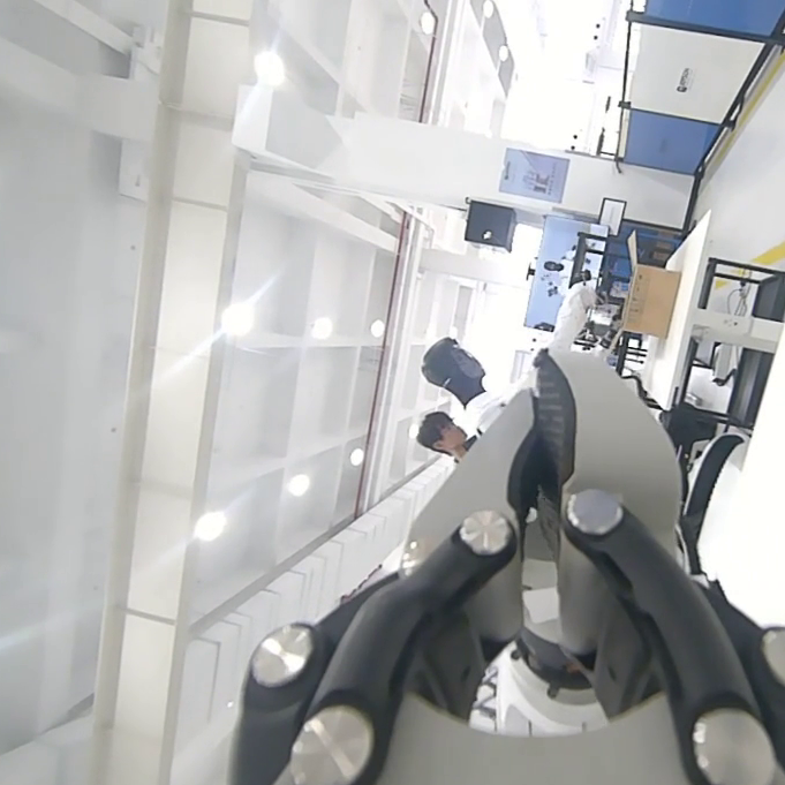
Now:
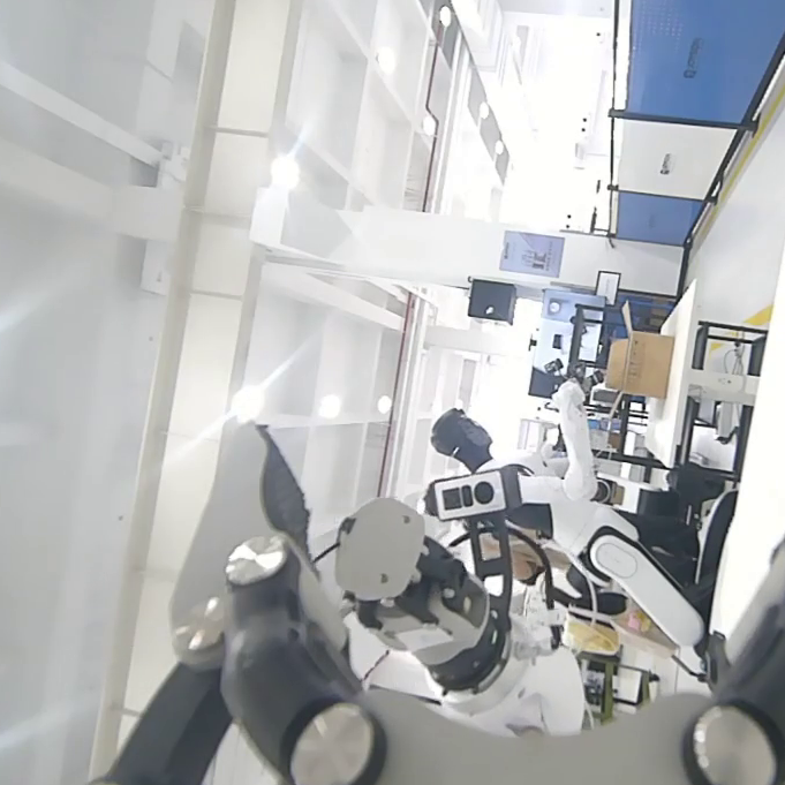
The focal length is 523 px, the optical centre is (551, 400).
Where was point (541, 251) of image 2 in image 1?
[543, 173]
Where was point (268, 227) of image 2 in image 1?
[251, 131]
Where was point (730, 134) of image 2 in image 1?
[757, 48]
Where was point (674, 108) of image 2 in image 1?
[698, 14]
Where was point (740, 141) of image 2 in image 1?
[767, 57]
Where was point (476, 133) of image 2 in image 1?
[479, 34]
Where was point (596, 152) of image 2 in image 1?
[608, 64]
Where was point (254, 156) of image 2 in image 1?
[234, 47]
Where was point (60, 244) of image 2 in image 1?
[26, 139]
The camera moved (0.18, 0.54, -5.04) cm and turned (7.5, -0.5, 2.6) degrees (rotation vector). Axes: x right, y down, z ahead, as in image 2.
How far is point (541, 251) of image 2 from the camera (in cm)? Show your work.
In image 1: (543, 173)
Lens distortion: small
With the camera's turn undone = (543, 173) rotated by (-7.5, 0.5, -2.6) degrees = (540, 251)
Disparity in x = 540 - 541 = -1 px, too small to triangulate
Estimated depth: about 442.5 cm
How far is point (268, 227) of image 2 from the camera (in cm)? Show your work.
In image 1: (251, 131)
Lens distortion: small
With the camera's turn undone = (251, 131) rotated by (-7.5, 0.5, -2.6) degrees = (263, 226)
Disparity in x = 263 - 268 = -5 px, too small to triangulate
Estimated depth: about 399.6 cm
